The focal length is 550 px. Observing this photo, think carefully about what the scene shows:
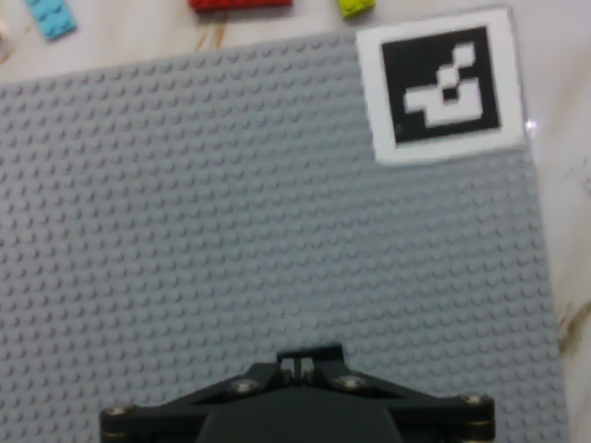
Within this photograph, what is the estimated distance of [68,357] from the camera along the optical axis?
0.27 metres

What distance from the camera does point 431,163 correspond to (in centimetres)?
26.4

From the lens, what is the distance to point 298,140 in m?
0.26

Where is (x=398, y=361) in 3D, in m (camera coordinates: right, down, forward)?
(0.050, 0.068, 0.270)

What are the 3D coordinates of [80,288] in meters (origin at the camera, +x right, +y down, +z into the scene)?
(-0.104, 0.032, 0.273)

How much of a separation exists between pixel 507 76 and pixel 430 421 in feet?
0.62

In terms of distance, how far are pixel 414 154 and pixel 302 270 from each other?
77 millimetres

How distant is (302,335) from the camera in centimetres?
27.2

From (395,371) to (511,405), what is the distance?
5.9cm

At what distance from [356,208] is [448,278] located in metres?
0.06

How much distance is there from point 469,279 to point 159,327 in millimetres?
152

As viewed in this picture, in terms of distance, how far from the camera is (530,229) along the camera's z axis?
0.27m

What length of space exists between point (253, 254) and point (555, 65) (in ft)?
0.55

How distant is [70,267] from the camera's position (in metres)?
0.27

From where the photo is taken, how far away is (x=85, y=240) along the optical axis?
0.27 meters

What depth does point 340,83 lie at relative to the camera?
261 mm

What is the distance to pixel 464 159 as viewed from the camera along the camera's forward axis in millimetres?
263

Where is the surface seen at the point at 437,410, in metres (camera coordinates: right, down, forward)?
(0.031, 0.042, 0.123)
